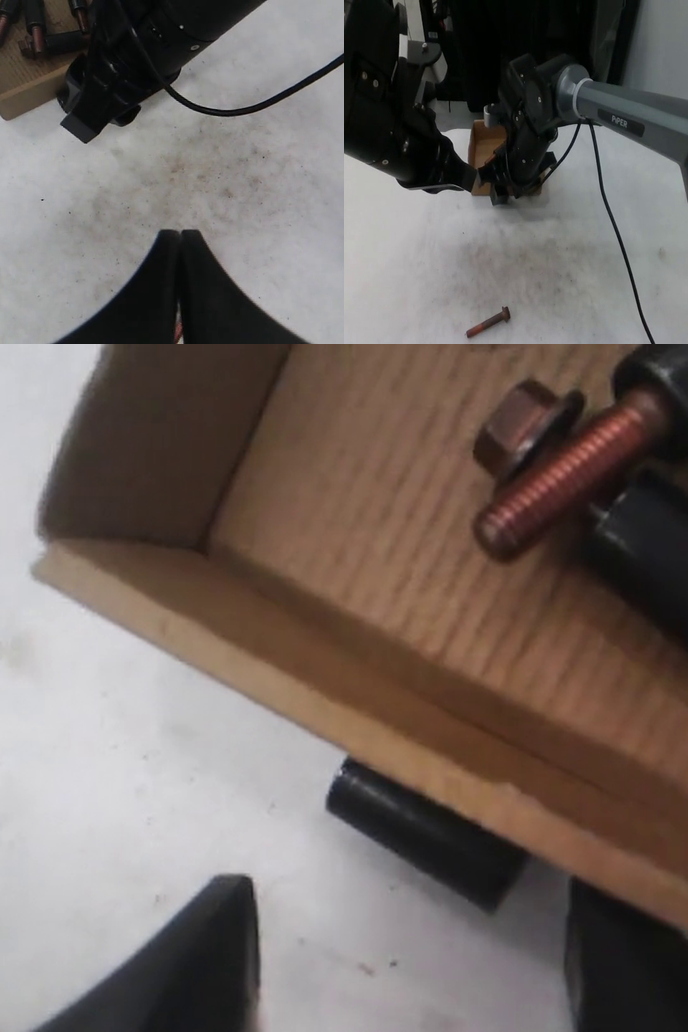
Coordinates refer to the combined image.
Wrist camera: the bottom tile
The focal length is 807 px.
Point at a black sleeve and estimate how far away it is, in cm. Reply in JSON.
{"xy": [425, 831], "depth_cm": 13.1}
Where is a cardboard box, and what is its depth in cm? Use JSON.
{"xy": [432, 731], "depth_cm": 12.0}
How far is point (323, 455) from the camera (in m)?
0.148
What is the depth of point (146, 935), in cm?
15.7
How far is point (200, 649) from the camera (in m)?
0.112
